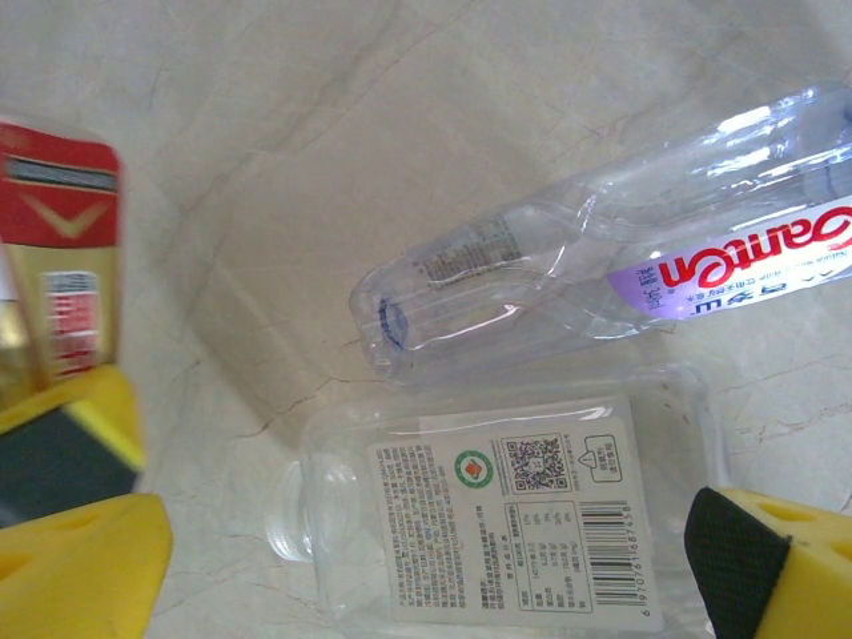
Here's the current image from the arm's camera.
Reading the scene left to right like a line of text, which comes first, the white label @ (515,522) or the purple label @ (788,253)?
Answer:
The white label.
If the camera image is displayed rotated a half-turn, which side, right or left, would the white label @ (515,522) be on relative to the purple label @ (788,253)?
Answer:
Right.
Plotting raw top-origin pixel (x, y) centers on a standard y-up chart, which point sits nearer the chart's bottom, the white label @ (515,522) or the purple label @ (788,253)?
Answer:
The purple label.
